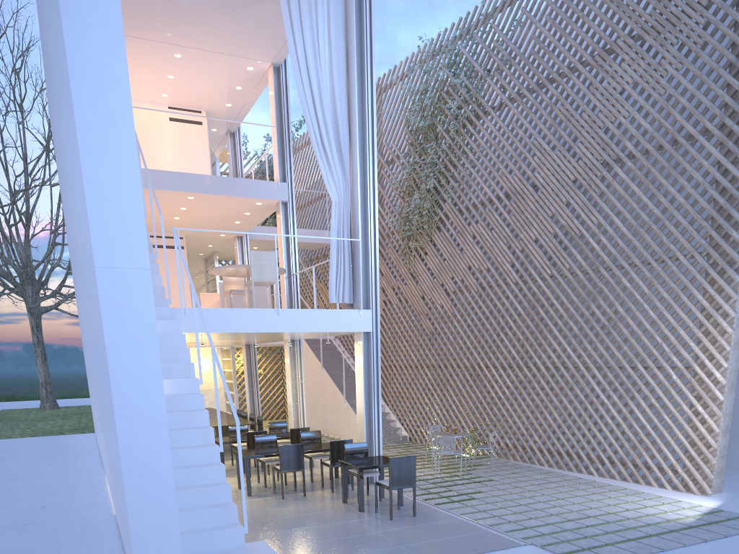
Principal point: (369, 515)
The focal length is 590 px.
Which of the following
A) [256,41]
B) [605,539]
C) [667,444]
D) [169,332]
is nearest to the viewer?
[605,539]

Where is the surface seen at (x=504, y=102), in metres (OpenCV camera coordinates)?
(1.23, -3.77, 5.41)

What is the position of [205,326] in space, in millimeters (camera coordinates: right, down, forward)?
(-918, -1059, 3320)

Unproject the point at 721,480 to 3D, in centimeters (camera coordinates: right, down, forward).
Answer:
(261, -26, 441)

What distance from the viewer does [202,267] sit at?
9.21 metres

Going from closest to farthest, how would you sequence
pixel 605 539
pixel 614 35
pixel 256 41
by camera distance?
pixel 605 539
pixel 256 41
pixel 614 35

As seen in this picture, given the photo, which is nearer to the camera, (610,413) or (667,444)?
(667,444)

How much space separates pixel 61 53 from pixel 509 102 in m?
4.32

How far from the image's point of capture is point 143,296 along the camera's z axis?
7.33 ft

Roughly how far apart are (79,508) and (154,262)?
2.00 meters

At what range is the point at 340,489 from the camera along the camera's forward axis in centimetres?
483

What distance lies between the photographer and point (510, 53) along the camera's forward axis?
17.3 feet

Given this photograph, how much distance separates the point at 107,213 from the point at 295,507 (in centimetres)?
243

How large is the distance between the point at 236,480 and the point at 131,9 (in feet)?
12.5

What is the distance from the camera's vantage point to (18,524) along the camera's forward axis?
4044 millimetres

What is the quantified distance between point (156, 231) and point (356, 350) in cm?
402

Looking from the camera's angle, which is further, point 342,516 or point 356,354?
point 356,354

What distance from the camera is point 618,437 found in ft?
16.2

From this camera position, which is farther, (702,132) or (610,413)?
(610,413)

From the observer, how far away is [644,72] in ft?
13.9

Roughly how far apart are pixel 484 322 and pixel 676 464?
2.44m

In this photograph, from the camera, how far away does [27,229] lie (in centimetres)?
1293

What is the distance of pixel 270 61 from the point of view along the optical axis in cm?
557
